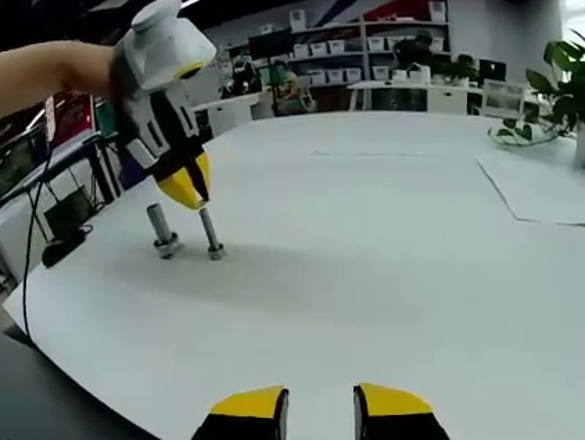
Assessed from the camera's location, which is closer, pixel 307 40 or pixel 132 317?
pixel 132 317

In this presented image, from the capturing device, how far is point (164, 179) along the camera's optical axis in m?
0.260

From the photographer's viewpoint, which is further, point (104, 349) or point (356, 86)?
point (356, 86)

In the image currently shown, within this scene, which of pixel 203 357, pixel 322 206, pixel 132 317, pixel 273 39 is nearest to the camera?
pixel 203 357

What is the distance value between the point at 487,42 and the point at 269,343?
563.1 cm

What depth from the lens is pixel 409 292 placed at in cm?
23.3

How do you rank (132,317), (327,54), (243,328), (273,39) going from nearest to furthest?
(243,328) → (132,317) → (273,39) → (327,54)

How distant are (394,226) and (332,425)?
238mm

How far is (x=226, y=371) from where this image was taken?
7.65 inches

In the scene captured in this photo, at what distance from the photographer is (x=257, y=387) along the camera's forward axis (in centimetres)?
17.8

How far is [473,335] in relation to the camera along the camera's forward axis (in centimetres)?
17.8

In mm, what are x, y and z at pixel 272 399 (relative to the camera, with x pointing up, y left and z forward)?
(-64, 8, 92)

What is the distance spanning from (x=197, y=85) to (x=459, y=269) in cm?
644.1

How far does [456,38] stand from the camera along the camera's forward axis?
370.4 centimetres

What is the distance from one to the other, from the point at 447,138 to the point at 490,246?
49.3 cm

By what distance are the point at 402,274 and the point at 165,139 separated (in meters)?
0.266

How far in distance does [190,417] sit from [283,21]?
243.19 inches

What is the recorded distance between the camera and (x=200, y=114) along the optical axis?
3.697 meters

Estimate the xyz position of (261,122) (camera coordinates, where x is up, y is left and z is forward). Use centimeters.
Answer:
(42.2, 13.5, 121.6)

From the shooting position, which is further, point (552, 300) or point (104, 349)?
point (104, 349)

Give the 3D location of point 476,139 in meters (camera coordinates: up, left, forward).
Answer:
(0.226, -0.469, 0.635)

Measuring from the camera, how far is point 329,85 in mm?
5013

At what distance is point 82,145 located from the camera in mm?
590
